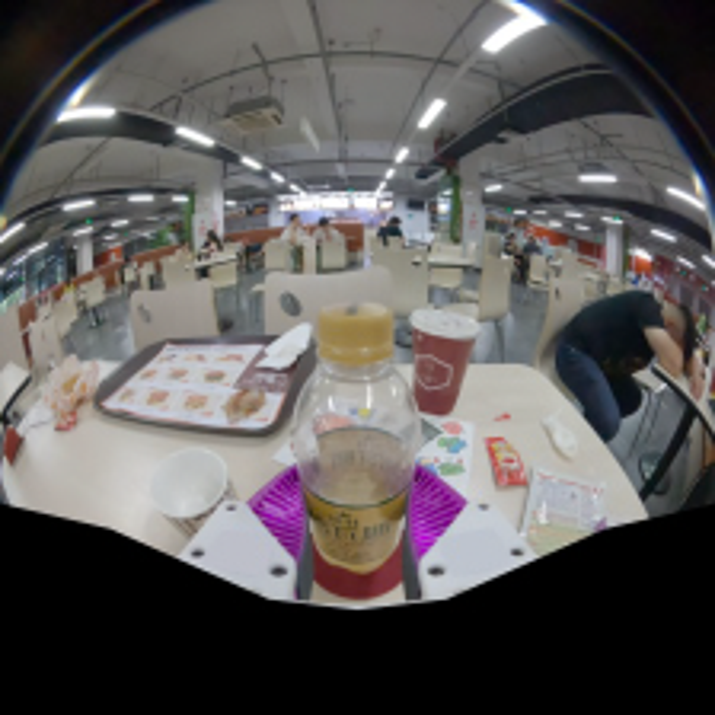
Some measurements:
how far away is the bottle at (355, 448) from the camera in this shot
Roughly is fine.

approx. 0.09 metres

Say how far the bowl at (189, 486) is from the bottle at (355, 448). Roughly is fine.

approx. 0.20 metres

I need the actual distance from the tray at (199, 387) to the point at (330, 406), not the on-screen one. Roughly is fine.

approx. 0.40 metres

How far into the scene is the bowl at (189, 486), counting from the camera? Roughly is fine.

approx. 0.19 metres

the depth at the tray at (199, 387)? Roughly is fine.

approx. 0.40 metres

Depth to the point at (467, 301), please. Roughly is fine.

approx. 2.23 metres

